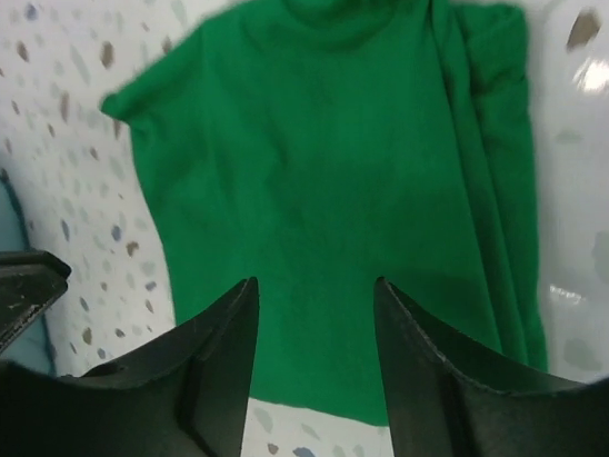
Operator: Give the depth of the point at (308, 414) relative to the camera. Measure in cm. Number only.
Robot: 27.1
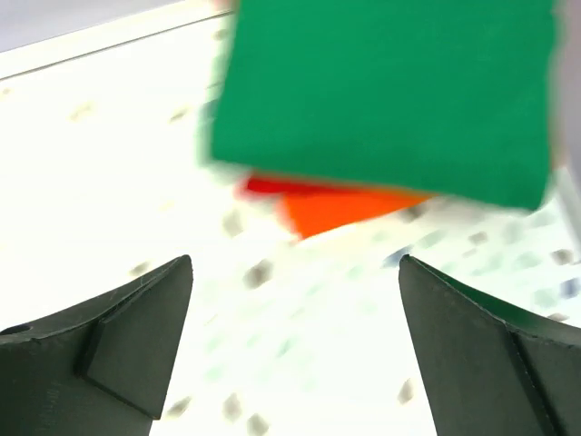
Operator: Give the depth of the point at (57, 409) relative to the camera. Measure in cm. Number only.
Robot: 6.8
